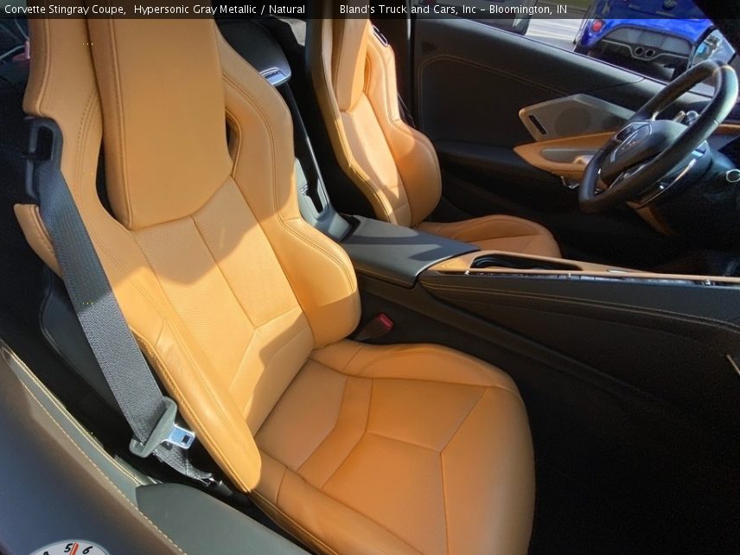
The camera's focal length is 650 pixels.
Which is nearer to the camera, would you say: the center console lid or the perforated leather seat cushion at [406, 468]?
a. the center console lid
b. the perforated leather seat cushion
b
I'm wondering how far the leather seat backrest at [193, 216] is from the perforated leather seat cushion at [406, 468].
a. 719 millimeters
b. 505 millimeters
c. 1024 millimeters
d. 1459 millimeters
b
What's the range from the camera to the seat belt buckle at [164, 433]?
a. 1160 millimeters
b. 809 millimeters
b
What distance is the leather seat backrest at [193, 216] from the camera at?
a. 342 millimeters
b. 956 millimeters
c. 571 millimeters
b
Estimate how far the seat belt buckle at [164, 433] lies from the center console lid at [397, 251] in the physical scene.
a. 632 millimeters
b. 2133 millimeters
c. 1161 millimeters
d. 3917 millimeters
a
